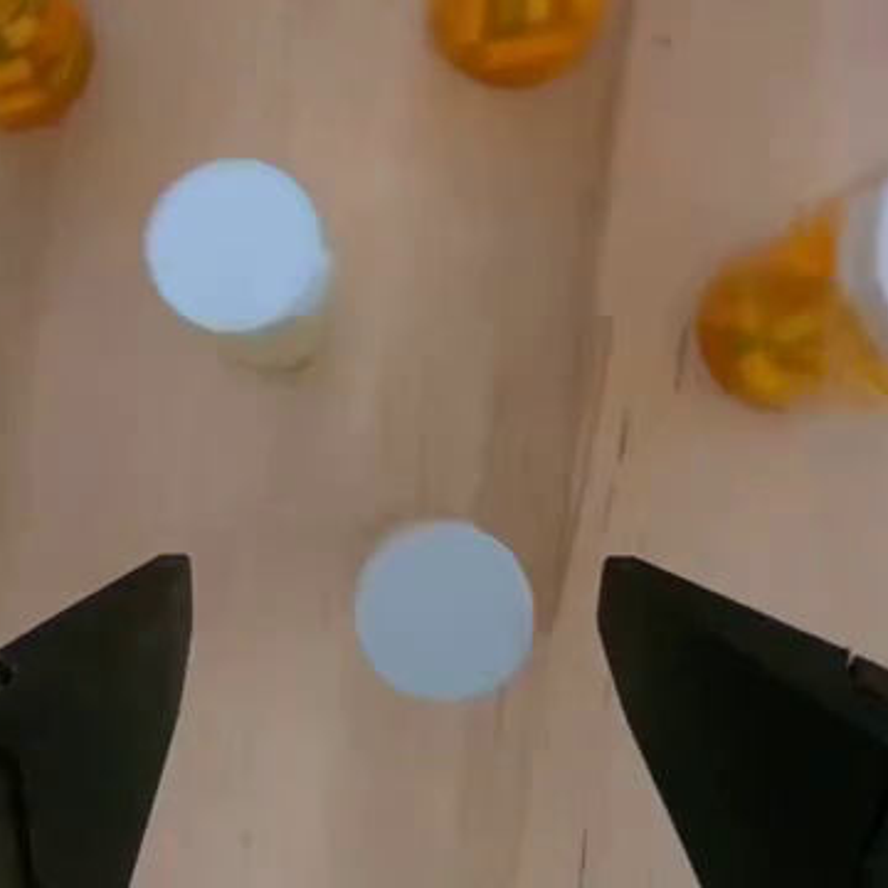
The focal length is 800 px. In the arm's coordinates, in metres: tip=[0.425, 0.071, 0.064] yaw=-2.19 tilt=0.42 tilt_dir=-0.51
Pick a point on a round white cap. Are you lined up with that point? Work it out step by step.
Round white cap: pixel (442, 583)
Spot straight below the gripper: (410, 580)
Gap right in the image ≈ 0.004 m
Gap up in the image ≈ -0.001 m
Image right, in the arm's axes = (cos(yaw), sin(yaw)) = (cos(-2.19), sin(-2.19)) = (-0.580, -0.814)
Image up, in the arm's axes = (-sin(yaw), cos(yaw)) = (0.814, -0.580)
Move = gap right × image right + gap up × image up = 0.004 × (-0.580, -0.814) + (-0.001) × (0.814, -0.580) = (-0.003, -0.003) m
Target = tip + move = (0.425, 0.071) + (-0.003, -0.003) = (0.422, 0.068) m
Length of the move = √((-0.003)² + (-0.003)²) = 0.004 m
Lined up (within 0.02 m)? 0.004 < 0.02, so yes
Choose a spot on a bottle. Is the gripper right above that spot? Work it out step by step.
Bottle: pixel (514, 40)
Spot straight below the gripper: (410, 580)
Gap right in the image ≈ 0.024 m
Gap up in the image ≈ 0.108 m
Image right, in the arm's axes = (cos(yaw), sin(yaw)) = (cos(-2.19), sin(-2.19)) = (-0.580, -0.814)
Image up, in the arm's axes = (-sin(yaw), cos(yaw)) = (0.814, -0.580)
Move = gap right × image right + gap up × image up = 0.024 × (-0.580, -0.814) + 0.108 × (0.814, -0.580) = (0.074, -0.082) m
Target = tip + move = (0.425, 0.071) + (0.074, -0.082) = (0.499, -0.011) m
Length of the move = √(0.074² + (-0.082)²) = 0.110 m
Lined up (within 0.02 m)? 0.110 ≥ 0.02, so no
